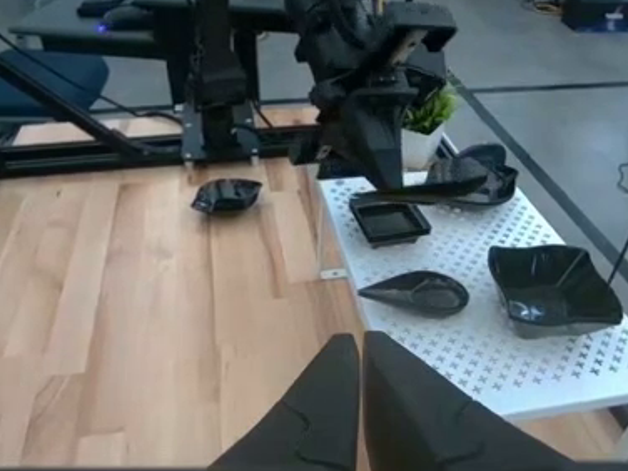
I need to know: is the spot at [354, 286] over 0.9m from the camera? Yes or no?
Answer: no
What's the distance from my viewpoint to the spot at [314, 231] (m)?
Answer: 0.756m, roughly.
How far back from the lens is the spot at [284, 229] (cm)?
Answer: Looks like 75.8cm.
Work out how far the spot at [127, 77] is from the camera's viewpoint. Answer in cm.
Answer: The spot at [127, 77] sits about 287.5cm away.
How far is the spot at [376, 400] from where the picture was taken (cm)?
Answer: That's 8.6cm.
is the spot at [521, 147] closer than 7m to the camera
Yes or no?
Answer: yes
